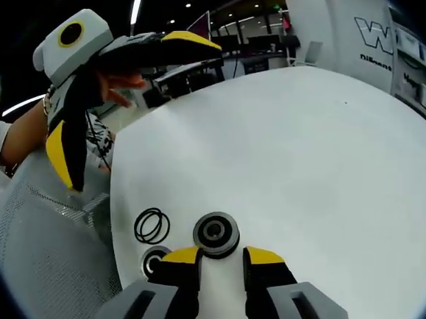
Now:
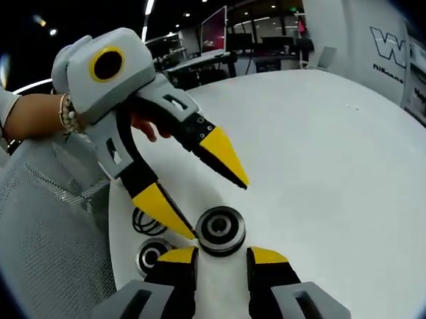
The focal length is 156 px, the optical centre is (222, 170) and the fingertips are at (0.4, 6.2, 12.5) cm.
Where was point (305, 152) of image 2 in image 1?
[296, 150]
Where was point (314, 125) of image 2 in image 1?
[303, 123]
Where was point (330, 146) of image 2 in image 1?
[320, 143]
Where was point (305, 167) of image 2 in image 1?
[296, 165]
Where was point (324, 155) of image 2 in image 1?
[314, 152]
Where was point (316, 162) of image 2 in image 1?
[307, 160]
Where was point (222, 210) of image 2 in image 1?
[216, 216]
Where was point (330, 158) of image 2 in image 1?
[321, 154]
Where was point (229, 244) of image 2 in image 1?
[224, 246]
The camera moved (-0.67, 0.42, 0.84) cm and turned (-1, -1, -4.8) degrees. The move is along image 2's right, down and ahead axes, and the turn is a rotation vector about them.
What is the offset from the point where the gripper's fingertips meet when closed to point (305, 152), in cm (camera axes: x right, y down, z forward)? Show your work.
Same point in image 1: (296, 150)
Lens distortion: too large to triangulate
Depth by eye ≈ 19.5 cm
Right of the camera ≈ 11.6 cm
Down from the camera ≈ -2.5 cm
From the fingertips = (right, down, depth) − fingertips = (11.6, -2.5, 19.5) − (0.4, 6.2, 12.5) = (11.2, -8.7, 7.0) cm
Between the fingers? no
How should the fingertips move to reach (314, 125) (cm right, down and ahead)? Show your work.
Same point in image 1: (303, 123)
Lens distortion: too large to triangulate
Depth by eye ≈ 24.0 cm
Right of the camera ≈ 16.7 cm
Down from the camera ≈ -8.3 cm
From the fingertips = (right, down, depth) − fingertips = (16.7, -8.3, 24.0) − (0.4, 6.2, 12.5) = (16.3, -14.5, 11.5) cm
Between the fingers? no
